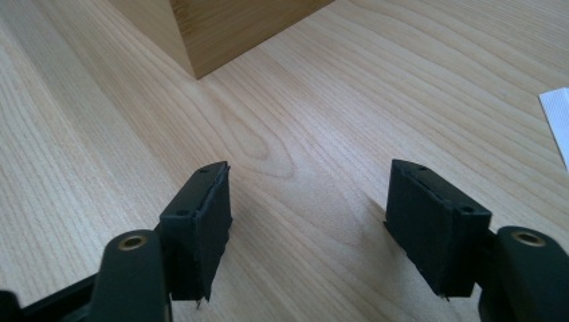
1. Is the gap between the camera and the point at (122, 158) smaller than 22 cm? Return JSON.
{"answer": true}
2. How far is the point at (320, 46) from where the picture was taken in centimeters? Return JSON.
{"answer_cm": 15.6}
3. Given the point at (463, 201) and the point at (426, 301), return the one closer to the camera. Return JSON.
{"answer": "point at (463, 201)"}
